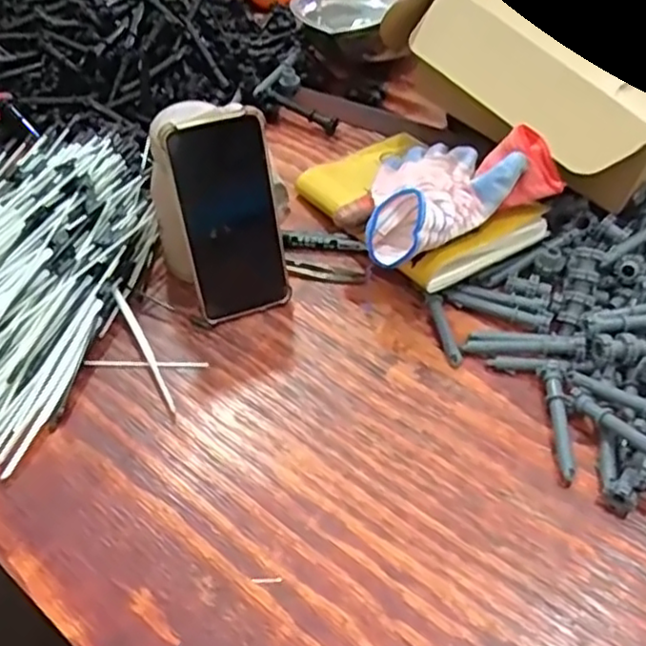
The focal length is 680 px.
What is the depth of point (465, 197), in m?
0.556
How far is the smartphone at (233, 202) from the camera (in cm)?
53.6
